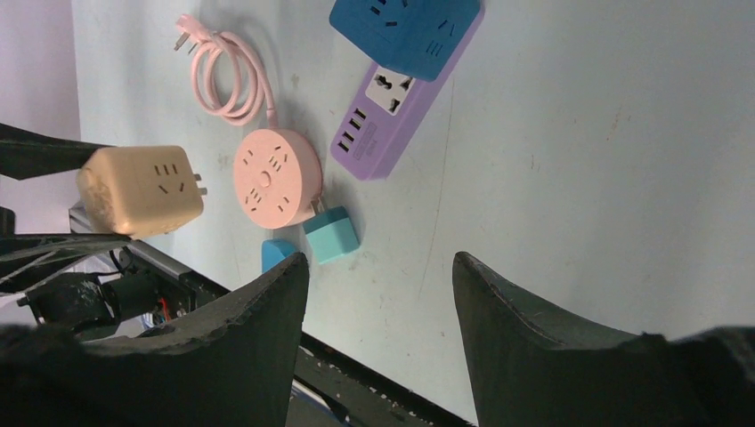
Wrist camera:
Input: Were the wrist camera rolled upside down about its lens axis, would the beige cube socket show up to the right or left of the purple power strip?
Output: right
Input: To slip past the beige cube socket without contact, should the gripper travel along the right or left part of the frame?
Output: right
